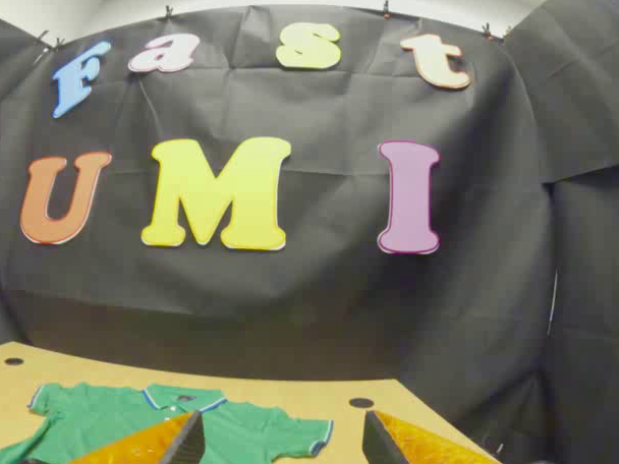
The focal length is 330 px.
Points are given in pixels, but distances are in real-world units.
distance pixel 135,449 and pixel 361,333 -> Approximately 70.9 centimeters.
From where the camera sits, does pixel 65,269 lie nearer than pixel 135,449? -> No
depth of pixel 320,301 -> Somewhere near 72.9 centimeters.
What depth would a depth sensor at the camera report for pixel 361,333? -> Somewhere near 74.2 centimeters.
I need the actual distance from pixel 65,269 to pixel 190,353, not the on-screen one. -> It comes to 42.3 centimeters.
